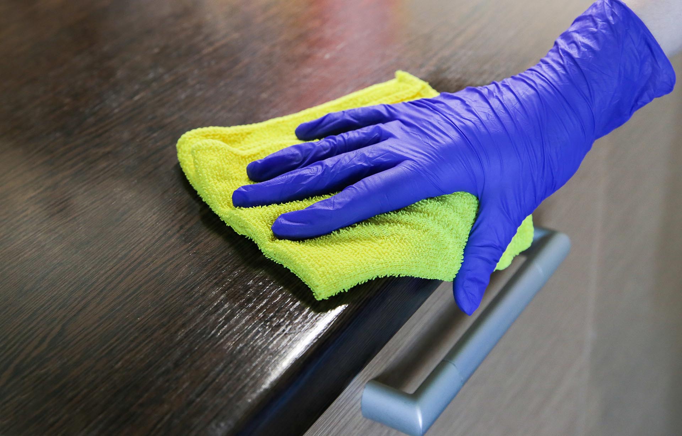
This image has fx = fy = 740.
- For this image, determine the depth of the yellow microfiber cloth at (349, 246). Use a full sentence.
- The range from the camera to the yellow microfiber cloth at (349, 246) is 38.4 cm.
